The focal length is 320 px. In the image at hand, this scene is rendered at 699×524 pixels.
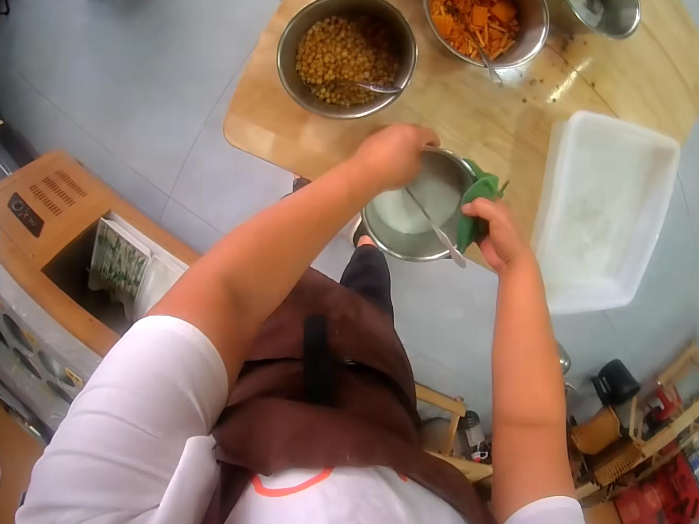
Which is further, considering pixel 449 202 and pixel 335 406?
pixel 449 202

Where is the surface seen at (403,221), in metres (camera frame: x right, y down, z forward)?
(0.083, -0.062, 0.491)

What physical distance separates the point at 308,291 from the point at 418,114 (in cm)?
34.6

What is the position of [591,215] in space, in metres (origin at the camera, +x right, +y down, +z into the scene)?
(0.417, -0.086, 0.443)

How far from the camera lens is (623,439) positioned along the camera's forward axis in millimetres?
1367

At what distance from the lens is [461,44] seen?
357 millimetres

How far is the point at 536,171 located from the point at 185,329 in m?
0.535

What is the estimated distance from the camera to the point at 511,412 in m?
0.284

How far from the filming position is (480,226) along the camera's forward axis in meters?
0.384

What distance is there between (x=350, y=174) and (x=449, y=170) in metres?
0.209

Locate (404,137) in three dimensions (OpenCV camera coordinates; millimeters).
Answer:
(58, -139, 338)

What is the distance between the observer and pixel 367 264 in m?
0.867

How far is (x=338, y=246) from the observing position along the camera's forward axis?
3.095ft

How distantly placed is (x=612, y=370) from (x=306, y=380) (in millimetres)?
2442

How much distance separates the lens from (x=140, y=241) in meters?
0.950

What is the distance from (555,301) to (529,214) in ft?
0.587

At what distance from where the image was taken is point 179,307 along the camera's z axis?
0.215m

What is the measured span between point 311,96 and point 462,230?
274mm

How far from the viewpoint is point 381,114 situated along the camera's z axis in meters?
0.434
